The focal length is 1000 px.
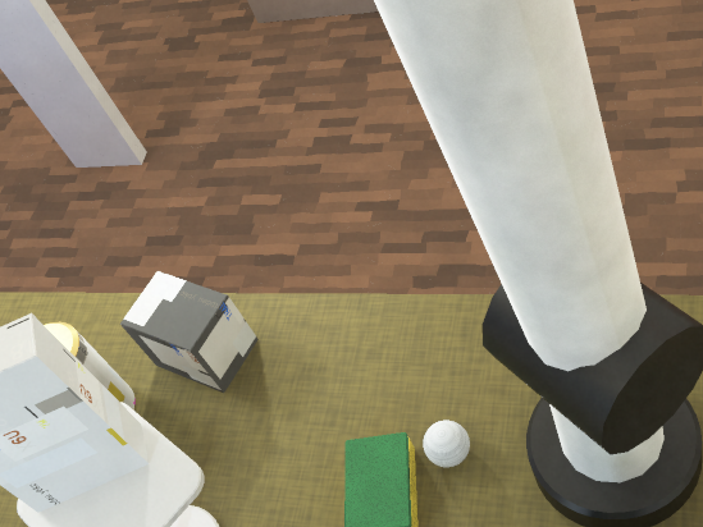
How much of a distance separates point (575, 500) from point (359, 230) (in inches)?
49.57

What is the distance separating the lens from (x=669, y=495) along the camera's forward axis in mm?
760

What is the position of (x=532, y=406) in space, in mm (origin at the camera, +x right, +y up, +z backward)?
(158, -125, -875)

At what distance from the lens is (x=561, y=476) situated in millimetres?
793

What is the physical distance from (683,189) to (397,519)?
3.989 ft

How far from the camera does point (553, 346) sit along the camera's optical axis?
621 millimetres

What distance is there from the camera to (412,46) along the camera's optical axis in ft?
1.377

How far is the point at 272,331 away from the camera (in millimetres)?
1006

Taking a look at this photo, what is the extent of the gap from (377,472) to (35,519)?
27.8 cm

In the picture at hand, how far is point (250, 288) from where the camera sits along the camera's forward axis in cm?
199.6

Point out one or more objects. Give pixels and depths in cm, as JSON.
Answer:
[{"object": "sponge", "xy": [380, 490], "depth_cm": 83.6}, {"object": "box", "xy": [190, 330], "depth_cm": 93.0}]

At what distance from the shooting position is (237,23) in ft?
8.263

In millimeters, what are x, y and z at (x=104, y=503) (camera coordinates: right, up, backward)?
(-192, -187, -777)

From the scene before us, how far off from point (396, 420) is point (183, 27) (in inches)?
74.38

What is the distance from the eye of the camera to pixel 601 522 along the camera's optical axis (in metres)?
0.775
